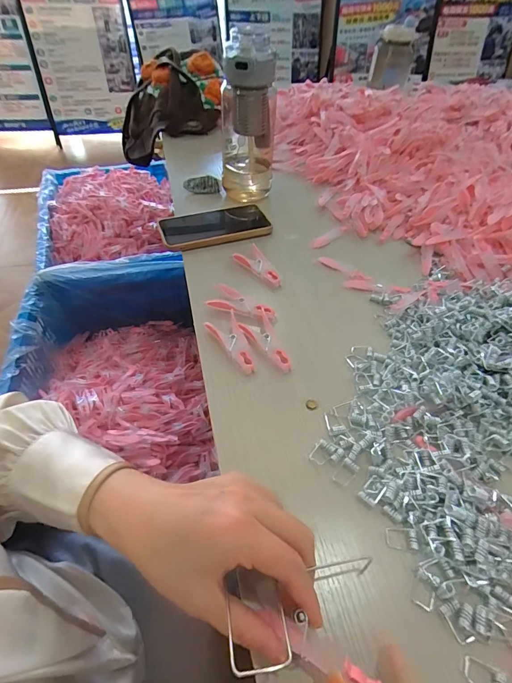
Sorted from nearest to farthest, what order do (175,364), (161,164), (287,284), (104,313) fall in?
1. (287,284)
2. (175,364)
3. (104,313)
4. (161,164)

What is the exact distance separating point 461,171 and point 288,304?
1.311ft

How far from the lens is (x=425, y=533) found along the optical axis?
10.36 inches

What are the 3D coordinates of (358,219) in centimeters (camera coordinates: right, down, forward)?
(15.3, -18.3, 54.0)

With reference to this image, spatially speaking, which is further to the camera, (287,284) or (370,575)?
(287,284)

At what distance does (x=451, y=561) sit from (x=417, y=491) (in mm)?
47

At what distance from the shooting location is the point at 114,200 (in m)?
1.121

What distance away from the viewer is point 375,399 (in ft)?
1.112

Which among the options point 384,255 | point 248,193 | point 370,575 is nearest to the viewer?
point 370,575

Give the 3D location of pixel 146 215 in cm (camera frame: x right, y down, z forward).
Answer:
(-36.2, -41.7, 119.3)

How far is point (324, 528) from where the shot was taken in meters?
0.273

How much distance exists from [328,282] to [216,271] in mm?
147

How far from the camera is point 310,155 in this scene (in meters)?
0.685

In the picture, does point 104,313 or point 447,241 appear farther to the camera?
point 104,313

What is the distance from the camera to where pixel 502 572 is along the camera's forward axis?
24.8 centimetres

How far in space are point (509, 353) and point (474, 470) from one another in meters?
0.127

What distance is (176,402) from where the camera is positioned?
0.818 meters

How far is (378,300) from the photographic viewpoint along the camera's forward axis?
436mm

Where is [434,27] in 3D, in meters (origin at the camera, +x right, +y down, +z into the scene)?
(1.012, -1.782, 2.045)

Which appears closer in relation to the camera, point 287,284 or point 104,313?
point 287,284

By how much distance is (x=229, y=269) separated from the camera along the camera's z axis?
1.554 feet

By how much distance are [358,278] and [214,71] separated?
0.620m

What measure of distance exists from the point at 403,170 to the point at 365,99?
0.228 metres
